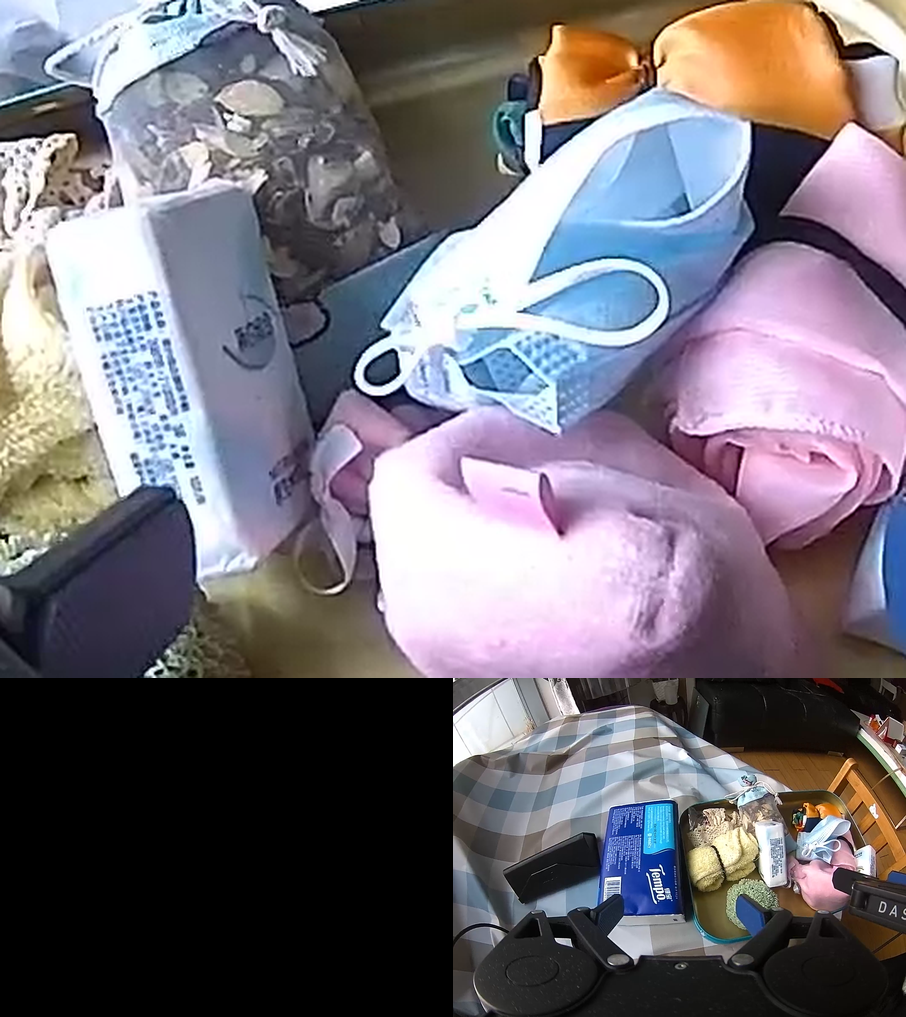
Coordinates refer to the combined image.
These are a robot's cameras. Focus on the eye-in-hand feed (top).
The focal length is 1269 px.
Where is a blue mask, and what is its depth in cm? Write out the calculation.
Position in the image: (570, 303)
Endpoints: (442, 408), (735, 115)
Apparent span = sqrt((735 - 442)^2 + (408 - 115)^2) = 414 px
Physical span: about 7.8 cm
Depth = focal length * physical span / apparent span = 1269 * 7.8 / 414 = 23.9 cm
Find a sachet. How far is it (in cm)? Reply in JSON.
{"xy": [248, 117], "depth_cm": 28.8}
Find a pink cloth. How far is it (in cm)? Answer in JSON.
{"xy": [603, 607], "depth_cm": 18.4}
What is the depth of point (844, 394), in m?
0.235
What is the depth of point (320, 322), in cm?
27.6
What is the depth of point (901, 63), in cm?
32.4
